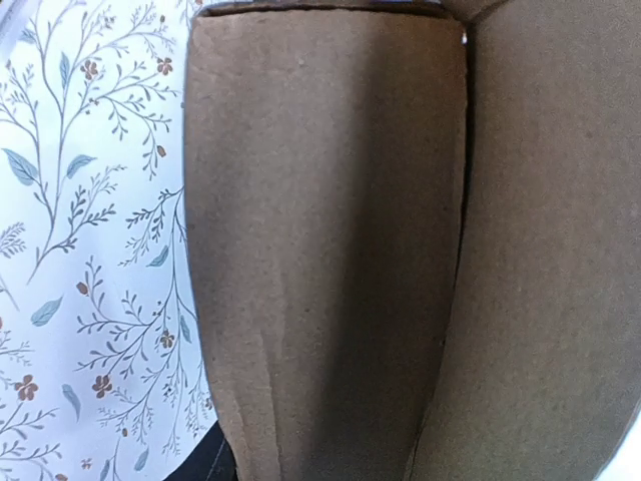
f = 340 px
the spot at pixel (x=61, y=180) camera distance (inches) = 7.5
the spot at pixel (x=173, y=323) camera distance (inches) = 10.9
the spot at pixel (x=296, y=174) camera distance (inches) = 2.0
